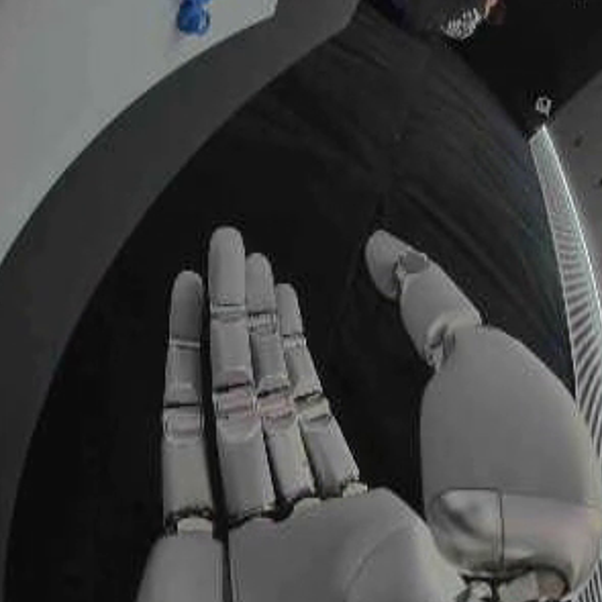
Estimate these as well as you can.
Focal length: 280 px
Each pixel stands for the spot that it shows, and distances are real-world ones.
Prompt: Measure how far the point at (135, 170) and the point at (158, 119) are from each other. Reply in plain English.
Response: Close to 42 millimetres.

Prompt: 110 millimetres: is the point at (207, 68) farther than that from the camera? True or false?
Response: True

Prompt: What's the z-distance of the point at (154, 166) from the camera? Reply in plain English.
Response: The depth is 260 millimetres.

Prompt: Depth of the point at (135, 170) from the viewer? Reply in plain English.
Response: Approximately 233 millimetres.

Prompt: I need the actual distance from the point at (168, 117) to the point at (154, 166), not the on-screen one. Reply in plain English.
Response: I'd say 42 millimetres.

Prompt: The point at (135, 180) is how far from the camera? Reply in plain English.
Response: Roughly 241 millimetres.

